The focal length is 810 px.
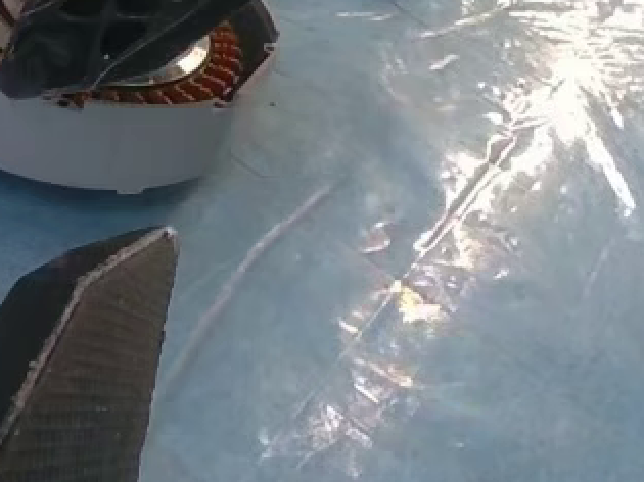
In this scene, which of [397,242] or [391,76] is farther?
[391,76]

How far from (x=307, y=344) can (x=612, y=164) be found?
0.556 ft

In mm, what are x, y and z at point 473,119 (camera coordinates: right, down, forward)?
(56, -45, 292)

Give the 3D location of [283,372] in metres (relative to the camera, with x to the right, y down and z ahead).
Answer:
(-0.008, 0.029, 0.184)

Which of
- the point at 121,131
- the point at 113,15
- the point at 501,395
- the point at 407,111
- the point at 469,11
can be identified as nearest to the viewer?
the point at 113,15

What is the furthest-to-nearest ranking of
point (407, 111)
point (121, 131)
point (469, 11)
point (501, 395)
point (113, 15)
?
point (469, 11) > point (407, 111) > point (501, 395) > point (121, 131) > point (113, 15)

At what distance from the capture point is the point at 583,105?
33.1 cm

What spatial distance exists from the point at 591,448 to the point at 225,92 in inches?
4.93

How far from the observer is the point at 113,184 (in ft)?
0.610

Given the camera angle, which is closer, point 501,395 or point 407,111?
point 501,395

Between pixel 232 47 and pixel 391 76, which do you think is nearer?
pixel 232 47

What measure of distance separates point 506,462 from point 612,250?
0.342 ft

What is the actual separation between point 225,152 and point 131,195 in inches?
1.39

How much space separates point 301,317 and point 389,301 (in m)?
0.027

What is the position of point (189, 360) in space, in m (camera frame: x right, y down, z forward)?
(-0.028, 0.025, 0.177)

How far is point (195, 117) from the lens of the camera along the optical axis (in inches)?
7.32

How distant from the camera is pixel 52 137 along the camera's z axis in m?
0.173

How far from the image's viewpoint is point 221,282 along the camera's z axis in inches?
7.69

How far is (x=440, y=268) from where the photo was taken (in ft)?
0.745

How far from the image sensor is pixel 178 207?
20.8cm

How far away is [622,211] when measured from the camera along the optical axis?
11.16 inches

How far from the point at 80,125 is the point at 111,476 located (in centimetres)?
10.5

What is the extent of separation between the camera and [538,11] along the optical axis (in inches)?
15.16
